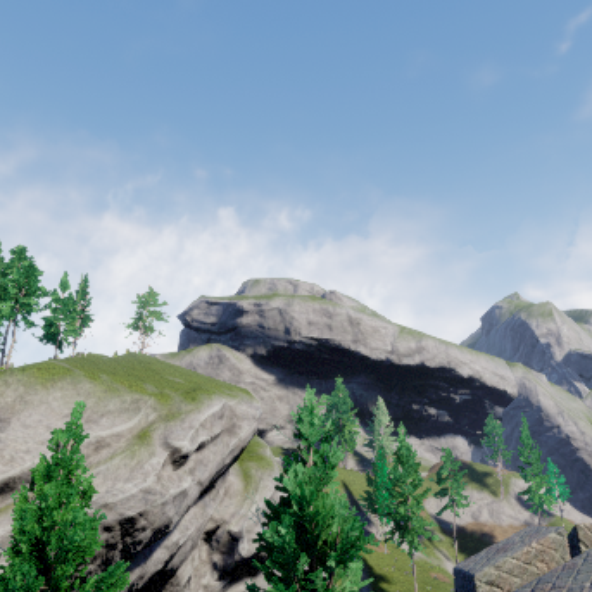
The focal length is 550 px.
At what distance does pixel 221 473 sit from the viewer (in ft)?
157

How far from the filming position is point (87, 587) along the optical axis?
11403mm

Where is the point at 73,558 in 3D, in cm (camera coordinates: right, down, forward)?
(-427, 508, 1109)

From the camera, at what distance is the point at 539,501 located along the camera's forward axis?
67993 millimetres

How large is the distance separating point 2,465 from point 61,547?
91.3 ft

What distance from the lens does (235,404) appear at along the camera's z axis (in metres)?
49.6

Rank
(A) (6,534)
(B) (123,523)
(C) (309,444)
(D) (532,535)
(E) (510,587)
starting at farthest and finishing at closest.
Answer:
(B) (123,523) → (A) (6,534) → (C) (309,444) → (D) (532,535) → (E) (510,587)

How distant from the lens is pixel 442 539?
236 feet

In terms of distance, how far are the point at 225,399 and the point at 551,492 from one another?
55.3 m

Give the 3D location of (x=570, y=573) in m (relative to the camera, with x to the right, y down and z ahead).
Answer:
(2.46, 2.48, 4.87)

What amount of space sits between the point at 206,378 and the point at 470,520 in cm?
4509

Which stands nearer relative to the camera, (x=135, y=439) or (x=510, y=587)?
(x=510, y=587)

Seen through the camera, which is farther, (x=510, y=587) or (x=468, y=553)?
(x=468, y=553)

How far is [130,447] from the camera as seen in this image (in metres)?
38.6

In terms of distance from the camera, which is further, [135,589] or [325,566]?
[135,589]

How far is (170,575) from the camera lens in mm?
42962

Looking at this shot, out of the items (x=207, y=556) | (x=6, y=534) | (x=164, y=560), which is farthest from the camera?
(x=207, y=556)

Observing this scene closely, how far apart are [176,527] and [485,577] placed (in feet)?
132

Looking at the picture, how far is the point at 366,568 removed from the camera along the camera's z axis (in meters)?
58.2

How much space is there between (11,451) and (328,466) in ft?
109

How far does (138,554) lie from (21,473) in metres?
9.88

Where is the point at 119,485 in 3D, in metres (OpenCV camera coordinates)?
(-11.03, 12.04, 36.02)

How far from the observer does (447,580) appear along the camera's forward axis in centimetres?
6066
